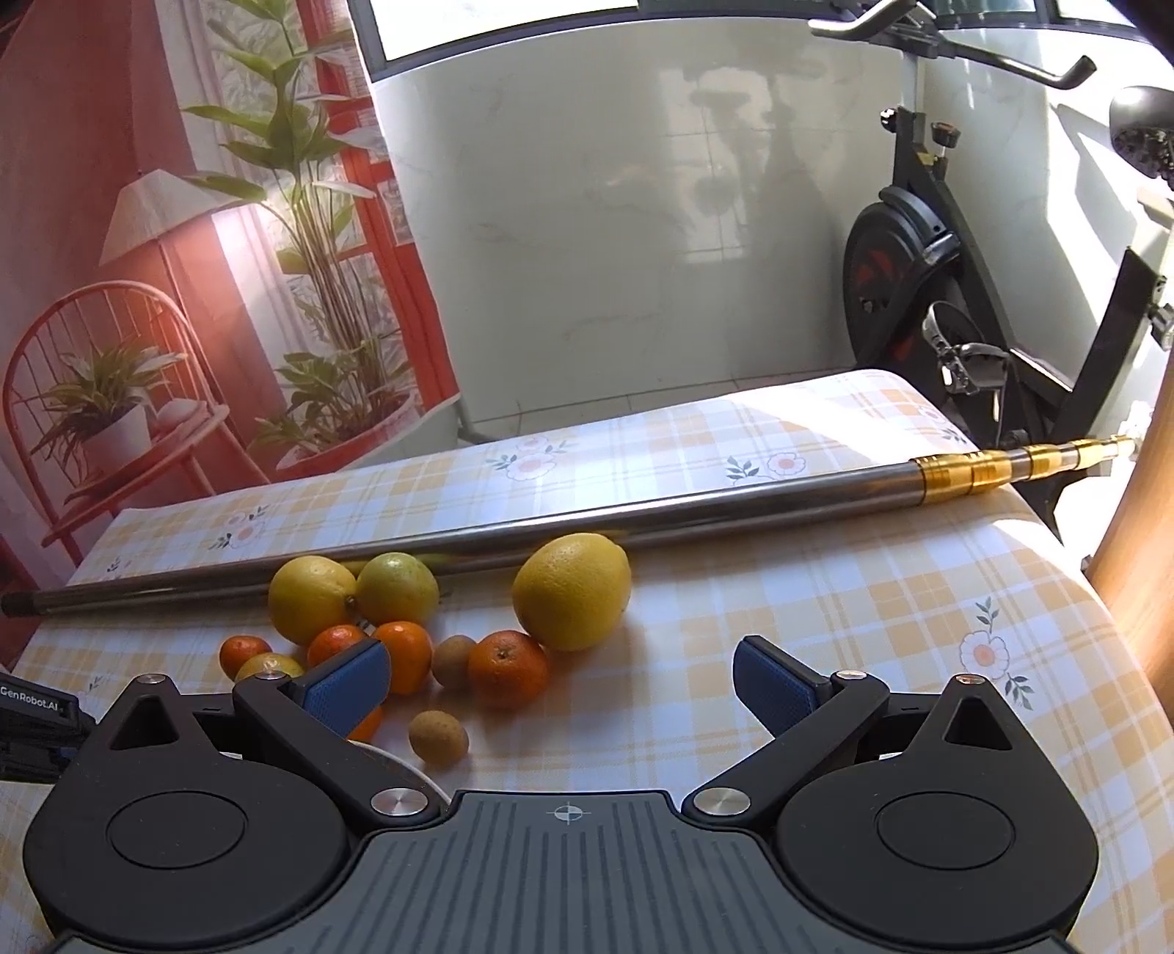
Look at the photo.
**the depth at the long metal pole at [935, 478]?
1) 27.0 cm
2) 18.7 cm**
1) 27.0 cm

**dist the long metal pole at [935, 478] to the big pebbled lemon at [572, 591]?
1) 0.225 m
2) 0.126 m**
1) 0.225 m

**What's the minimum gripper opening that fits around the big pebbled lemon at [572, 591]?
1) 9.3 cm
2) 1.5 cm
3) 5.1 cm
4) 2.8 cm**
3) 5.1 cm

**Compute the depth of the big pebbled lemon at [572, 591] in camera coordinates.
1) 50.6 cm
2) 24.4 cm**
2) 24.4 cm

